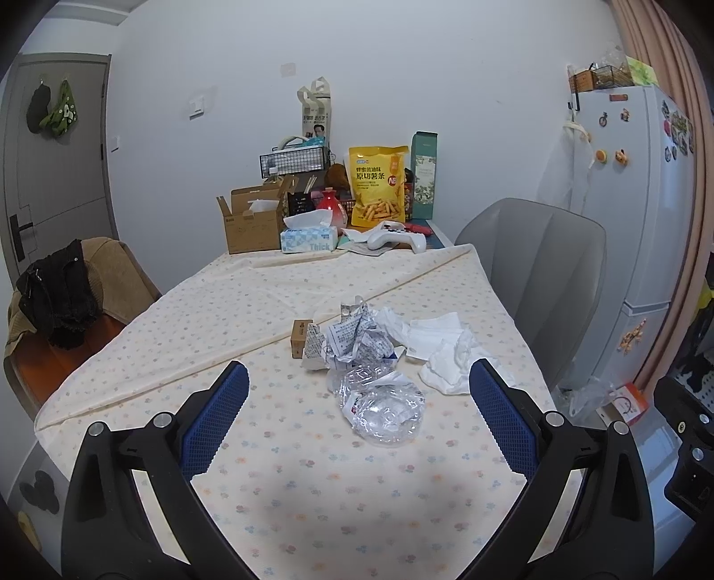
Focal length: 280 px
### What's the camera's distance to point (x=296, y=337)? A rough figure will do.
34 cm

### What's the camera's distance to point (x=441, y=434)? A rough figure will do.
23 cm

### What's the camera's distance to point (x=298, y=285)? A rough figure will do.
53 cm

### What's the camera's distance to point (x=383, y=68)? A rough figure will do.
87 cm

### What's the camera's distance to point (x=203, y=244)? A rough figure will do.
125 cm

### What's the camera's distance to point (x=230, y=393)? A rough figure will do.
9 cm

